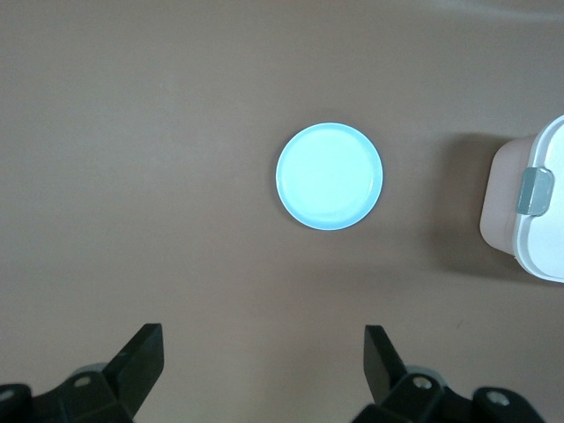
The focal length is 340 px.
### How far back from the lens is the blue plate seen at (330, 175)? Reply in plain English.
The blue plate seen at (330, 175) sits 0.607m from the camera.

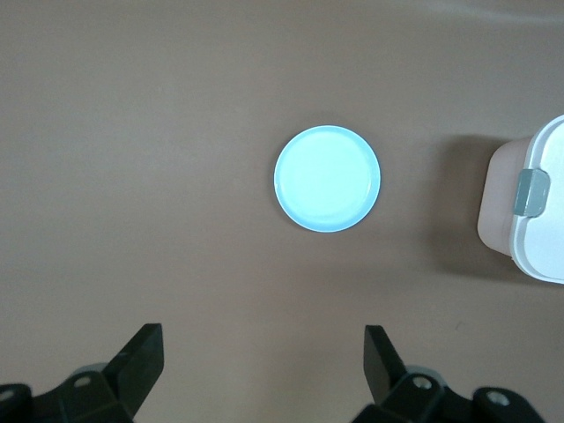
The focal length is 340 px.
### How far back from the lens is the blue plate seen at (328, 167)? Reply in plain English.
The blue plate seen at (328, 167) sits 0.608m from the camera.

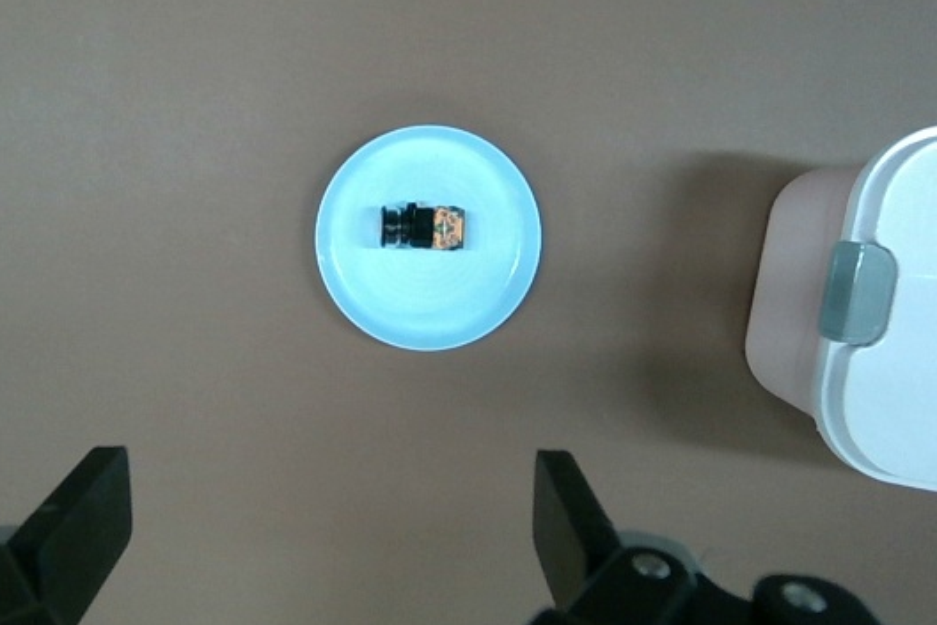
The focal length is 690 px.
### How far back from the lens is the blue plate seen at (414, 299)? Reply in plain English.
The blue plate seen at (414, 299) sits 0.584m from the camera.

